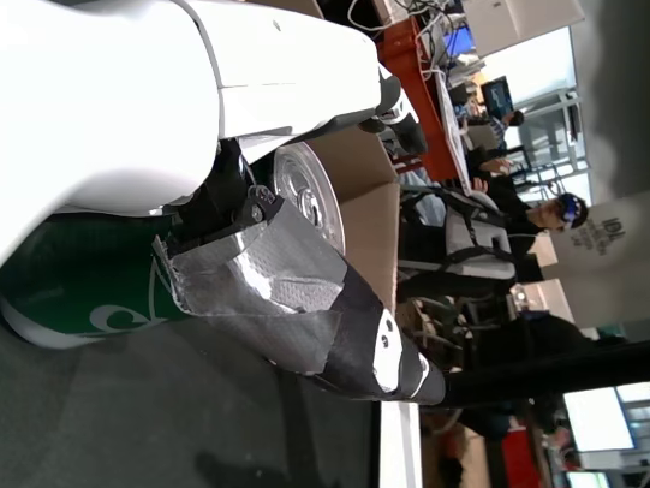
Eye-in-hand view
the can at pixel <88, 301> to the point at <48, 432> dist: 65 mm.
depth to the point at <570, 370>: 609 mm.
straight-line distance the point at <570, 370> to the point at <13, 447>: 618 mm.
